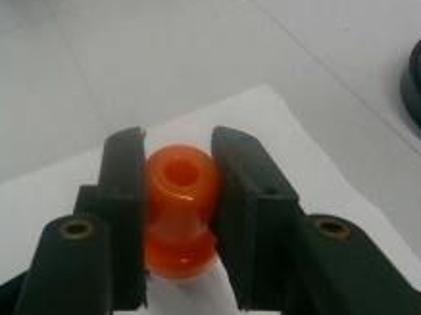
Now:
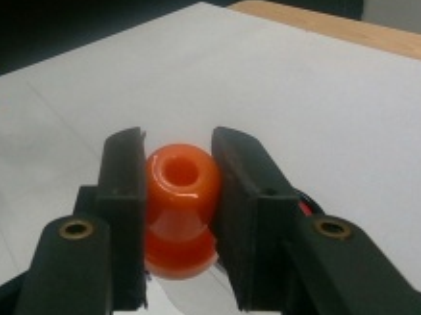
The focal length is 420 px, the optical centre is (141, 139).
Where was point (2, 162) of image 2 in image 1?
out of view
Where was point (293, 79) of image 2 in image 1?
out of view
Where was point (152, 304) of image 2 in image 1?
[316, 182]
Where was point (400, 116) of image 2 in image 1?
out of view
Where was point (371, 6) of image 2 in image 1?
out of view
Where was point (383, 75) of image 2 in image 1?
out of view
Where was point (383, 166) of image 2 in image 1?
out of view
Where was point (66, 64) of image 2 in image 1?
out of view
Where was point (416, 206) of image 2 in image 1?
out of view
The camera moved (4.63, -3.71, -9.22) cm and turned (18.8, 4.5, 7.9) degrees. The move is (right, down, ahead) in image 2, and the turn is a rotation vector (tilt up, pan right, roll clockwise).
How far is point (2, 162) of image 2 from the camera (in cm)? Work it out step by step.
Same point in image 1: out of view, so can't triangulate
Depth by eye: about 36.4 cm
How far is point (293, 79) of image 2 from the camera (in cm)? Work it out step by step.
Same point in image 1: out of view, so can't triangulate
Depth by eye: about 39.8 cm
